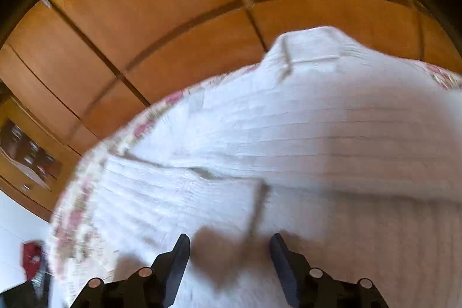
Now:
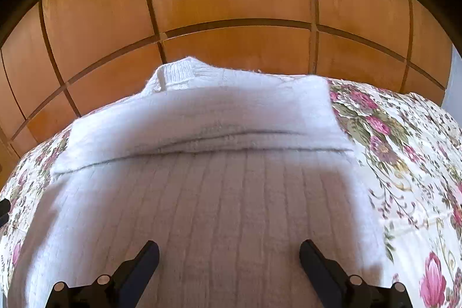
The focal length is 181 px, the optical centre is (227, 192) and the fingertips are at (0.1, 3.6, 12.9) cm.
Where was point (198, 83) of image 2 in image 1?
[354, 67]
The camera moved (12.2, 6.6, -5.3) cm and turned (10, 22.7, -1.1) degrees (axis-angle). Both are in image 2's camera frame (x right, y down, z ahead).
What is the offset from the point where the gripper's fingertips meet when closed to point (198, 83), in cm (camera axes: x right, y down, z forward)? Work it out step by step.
In image 1: (354, 67)
Lens distortion: too large to triangulate
Depth ≈ 25.8 cm
Right of the camera ≈ -5.0 cm
Down from the camera ≈ -18.1 cm
From the fingertips = (right, down, depth) − fingertips = (-5.0, -18.1, 25.8) − (0.1, 3.6, 12.9) = (-5.1, -21.7, 12.9) cm
Between the fingers? no
